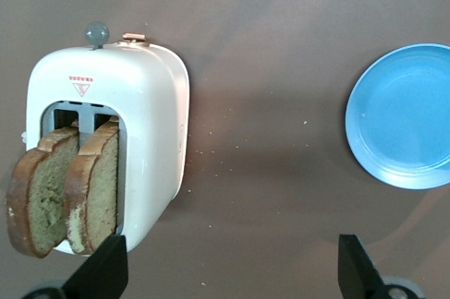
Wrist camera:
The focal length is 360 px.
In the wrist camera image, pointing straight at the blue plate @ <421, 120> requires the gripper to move up.
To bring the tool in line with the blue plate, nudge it right.
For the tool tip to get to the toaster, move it 4.4 in left, 2.8 in up and 7.4 in forward.
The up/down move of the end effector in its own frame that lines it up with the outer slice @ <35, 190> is 0.9 in down.
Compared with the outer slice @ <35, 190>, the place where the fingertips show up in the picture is lower.
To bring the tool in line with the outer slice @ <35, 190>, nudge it left.
